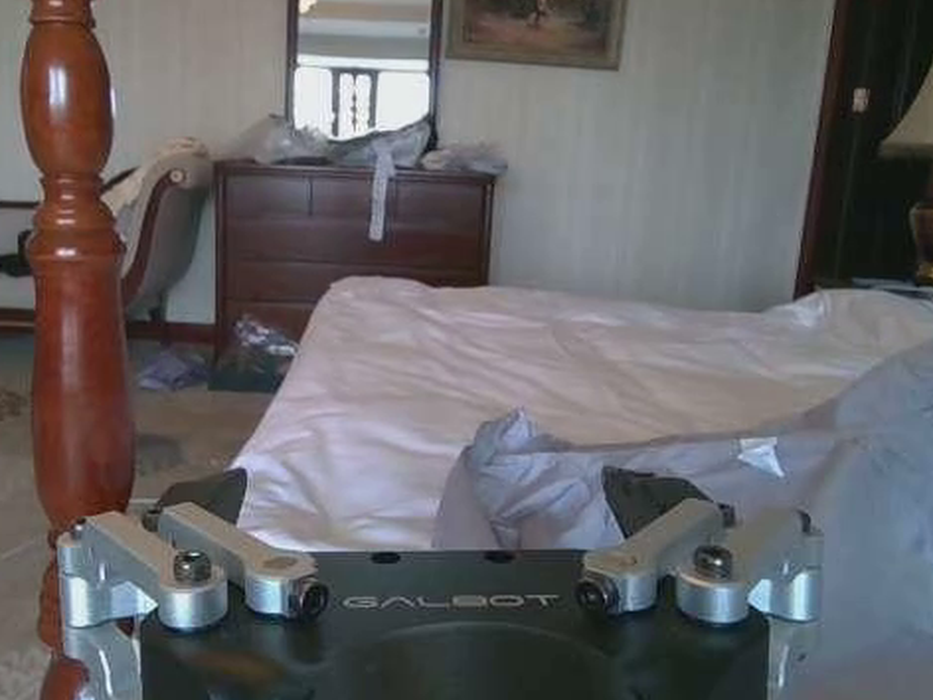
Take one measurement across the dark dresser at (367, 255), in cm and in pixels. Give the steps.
Real span ~ 116.0 cm
Edges: (216, 255), (489, 255)
Span in the image = 489 - 216 = 273 px
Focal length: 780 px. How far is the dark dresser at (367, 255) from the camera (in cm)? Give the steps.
Depth = focal length * real span / span in the image = 780 * 116.0 / 273 = 331.4 cm
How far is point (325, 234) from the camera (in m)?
3.298
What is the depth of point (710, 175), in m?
3.744
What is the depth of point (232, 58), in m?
3.655
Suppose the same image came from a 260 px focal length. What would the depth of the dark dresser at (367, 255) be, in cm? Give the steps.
Depth = focal length * real span / span in the image = 260 * 116.0 / 273 = 110.5 cm
